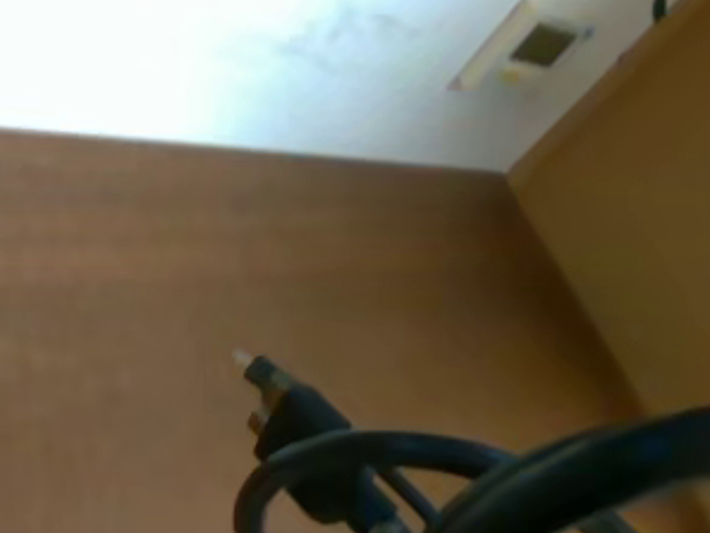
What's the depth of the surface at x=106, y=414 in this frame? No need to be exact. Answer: About 56cm
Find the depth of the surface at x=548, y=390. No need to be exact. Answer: About 86cm
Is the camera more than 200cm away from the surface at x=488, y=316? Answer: No
